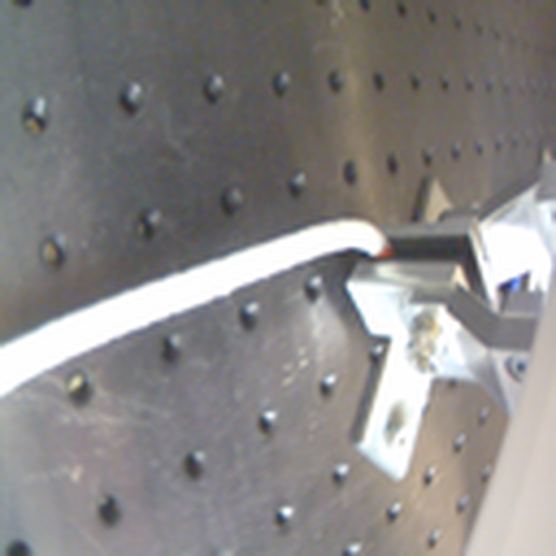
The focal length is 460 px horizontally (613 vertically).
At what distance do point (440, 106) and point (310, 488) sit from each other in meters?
0.13

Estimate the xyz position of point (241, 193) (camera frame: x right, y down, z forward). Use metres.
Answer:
(-0.010, -0.018, 0.127)

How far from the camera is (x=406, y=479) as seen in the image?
0.17 m

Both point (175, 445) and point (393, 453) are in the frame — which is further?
point (393, 453)

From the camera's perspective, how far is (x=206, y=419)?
11.9 centimetres

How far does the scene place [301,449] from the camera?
0.14 meters

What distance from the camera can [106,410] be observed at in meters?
0.10

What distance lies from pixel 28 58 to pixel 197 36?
46 millimetres

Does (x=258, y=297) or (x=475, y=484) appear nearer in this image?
(x=258, y=297)

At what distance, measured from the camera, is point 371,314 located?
0.14 m

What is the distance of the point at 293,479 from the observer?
0.446ft

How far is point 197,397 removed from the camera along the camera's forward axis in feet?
0.39

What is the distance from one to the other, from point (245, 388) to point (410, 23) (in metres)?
0.13

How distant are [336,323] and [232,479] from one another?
5.1 cm

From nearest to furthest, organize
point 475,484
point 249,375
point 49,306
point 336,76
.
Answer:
1. point 49,306
2. point 249,375
3. point 336,76
4. point 475,484

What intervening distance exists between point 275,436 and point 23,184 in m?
0.09

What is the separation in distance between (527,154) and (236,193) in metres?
0.21

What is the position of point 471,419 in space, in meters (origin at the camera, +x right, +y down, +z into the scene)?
(0.091, 0.048, 0.200)

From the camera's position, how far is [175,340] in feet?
0.38

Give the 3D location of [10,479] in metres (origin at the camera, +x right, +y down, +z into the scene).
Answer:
(-0.059, 0.033, 0.089)

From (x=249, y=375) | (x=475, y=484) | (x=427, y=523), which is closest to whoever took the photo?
(x=249, y=375)

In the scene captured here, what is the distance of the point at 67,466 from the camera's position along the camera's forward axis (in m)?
0.10

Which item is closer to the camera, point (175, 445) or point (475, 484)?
point (175, 445)
